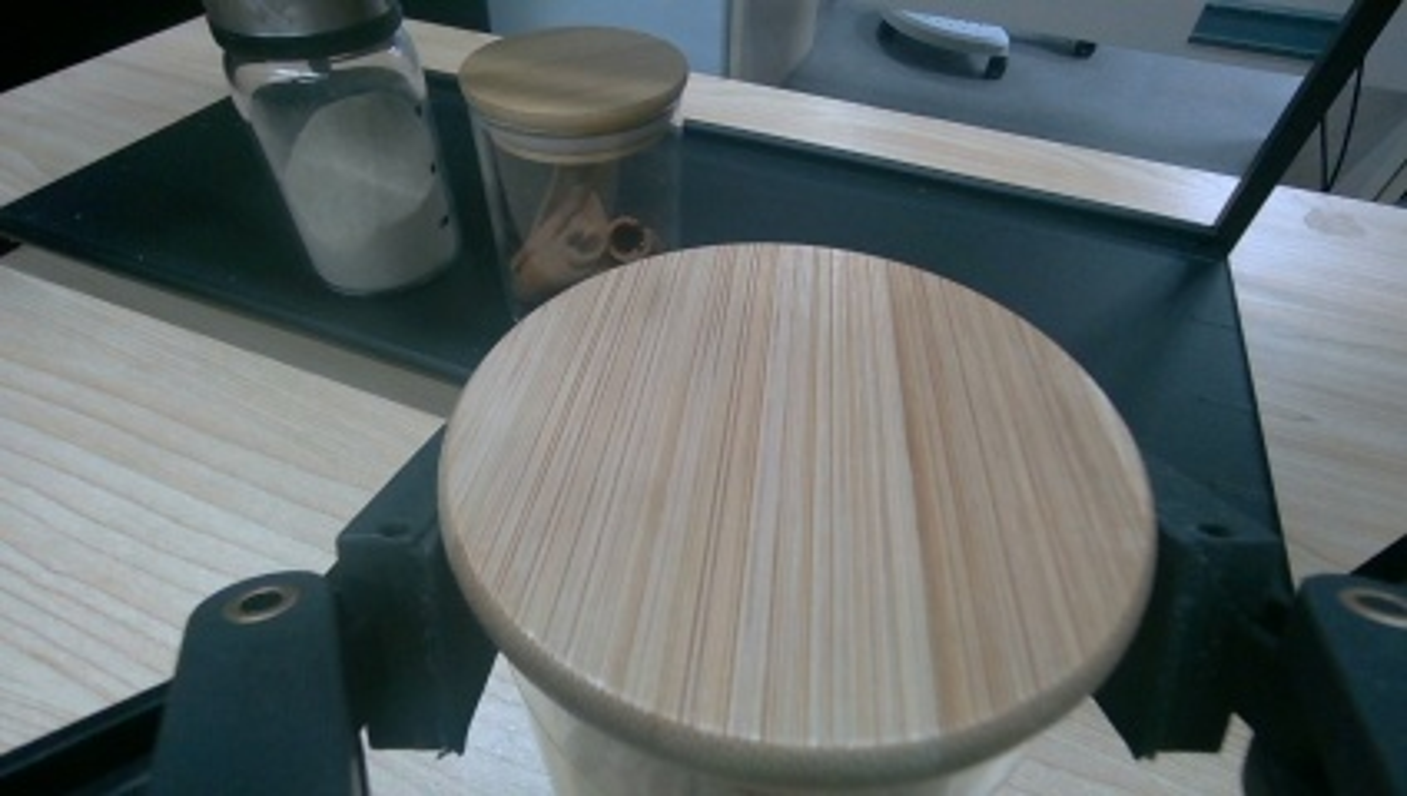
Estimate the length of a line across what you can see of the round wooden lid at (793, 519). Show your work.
Real size ≈ 6.6 cm
Edges: (443, 519), (1153, 519)
Size in pixels = 1153 - 443 = 710 px
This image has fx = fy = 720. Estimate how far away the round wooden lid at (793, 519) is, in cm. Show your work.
Depth = focal length * real size / size in pixels = 720 * 6.6 / 710 = 6.7 cm
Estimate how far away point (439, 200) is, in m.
0.25
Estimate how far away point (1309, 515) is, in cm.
21.2
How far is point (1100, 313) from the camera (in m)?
0.27
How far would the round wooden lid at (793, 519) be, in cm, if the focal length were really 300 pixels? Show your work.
Depth = focal length * real size / size in pixels = 300 * 6.6 / 710 = 2.8 cm
